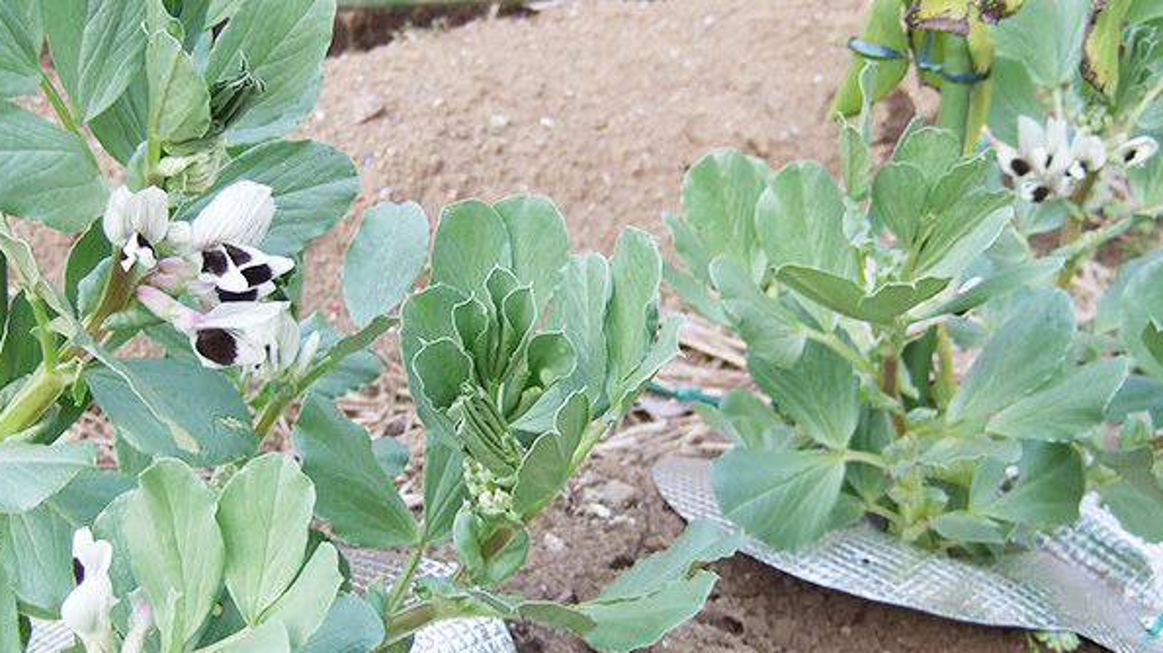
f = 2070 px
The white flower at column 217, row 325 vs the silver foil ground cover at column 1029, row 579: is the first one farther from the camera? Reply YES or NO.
NO
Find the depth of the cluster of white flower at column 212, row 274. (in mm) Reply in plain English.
In this image, the depth of the cluster of white flower at column 212, row 274 is roughly 704 mm.
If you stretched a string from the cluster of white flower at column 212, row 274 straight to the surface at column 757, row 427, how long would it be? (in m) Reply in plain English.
Measured in 3D, the distance from the cluster of white flower at column 212, row 274 to the surface at column 757, row 427 is 0.433 m.
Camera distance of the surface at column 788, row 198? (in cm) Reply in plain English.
Seen from the camera, the surface at column 788, row 198 lies at a depth of 93.2 cm.
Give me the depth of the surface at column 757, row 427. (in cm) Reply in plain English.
In this image, the depth of the surface at column 757, row 427 is roughly 106.1 cm.
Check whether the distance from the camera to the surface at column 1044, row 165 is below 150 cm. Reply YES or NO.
YES
